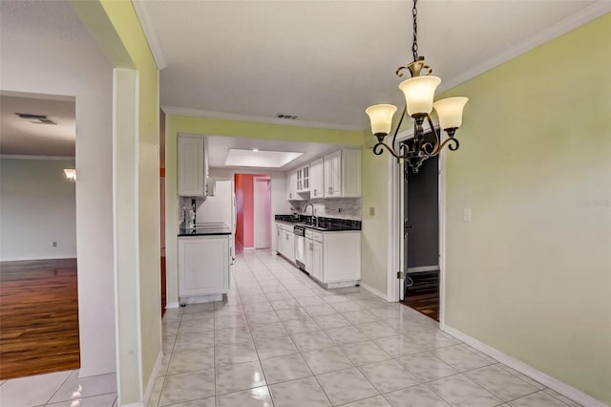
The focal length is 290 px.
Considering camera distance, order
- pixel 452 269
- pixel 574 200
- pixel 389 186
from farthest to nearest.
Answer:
pixel 389 186 > pixel 452 269 > pixel 574 200

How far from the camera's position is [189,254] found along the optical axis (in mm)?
3635

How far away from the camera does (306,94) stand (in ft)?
9.92

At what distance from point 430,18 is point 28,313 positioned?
500 centimetres

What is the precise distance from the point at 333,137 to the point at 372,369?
9.84 ft

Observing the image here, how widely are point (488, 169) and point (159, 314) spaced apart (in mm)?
2907

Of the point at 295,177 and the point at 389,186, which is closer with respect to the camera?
the point at 389,186

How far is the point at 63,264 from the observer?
240 inches

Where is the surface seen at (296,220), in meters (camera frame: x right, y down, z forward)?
(-0.22, 0.40, 6.91)

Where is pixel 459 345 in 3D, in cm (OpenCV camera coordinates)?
(138, 127, 256)

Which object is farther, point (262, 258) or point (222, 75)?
point (262, 258)

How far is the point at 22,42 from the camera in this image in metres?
1.94

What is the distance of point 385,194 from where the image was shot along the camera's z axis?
3.77 m

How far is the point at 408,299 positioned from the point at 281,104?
2960 millimetres

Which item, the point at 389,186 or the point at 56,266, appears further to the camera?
the point at 56,266

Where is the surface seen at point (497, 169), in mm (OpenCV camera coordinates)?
(1543, -272, 2305)

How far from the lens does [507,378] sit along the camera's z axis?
2074 millimetres

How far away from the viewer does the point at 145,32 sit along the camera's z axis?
1855 mm

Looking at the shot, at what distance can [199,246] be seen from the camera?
368 centimetres

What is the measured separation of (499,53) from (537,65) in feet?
0.98

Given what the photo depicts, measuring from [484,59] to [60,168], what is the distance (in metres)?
8.33

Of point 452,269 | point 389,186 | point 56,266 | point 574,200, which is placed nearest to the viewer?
point 574,200

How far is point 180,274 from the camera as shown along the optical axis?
3590 mm
